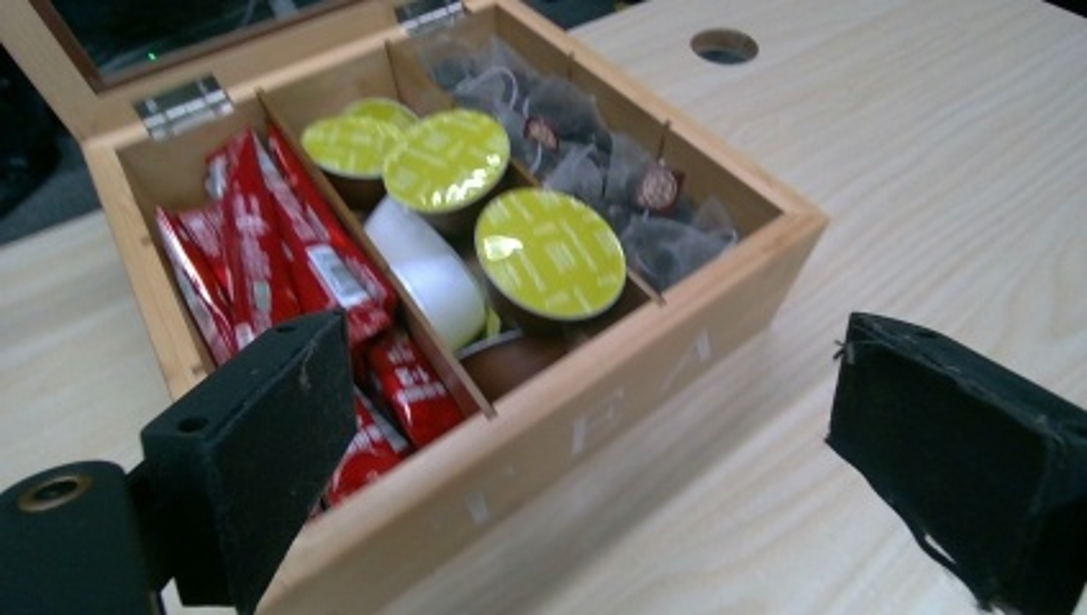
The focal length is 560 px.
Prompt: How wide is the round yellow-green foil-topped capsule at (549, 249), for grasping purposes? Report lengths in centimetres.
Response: I'd say 5.4 centimetres.

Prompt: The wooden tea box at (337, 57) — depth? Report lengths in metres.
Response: 0.287 metres, roughly.

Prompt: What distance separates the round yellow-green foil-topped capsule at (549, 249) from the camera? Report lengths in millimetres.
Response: 189 millimetres.

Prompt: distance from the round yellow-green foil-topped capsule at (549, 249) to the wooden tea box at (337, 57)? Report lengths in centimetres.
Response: Approximately 18.3 centimetres.

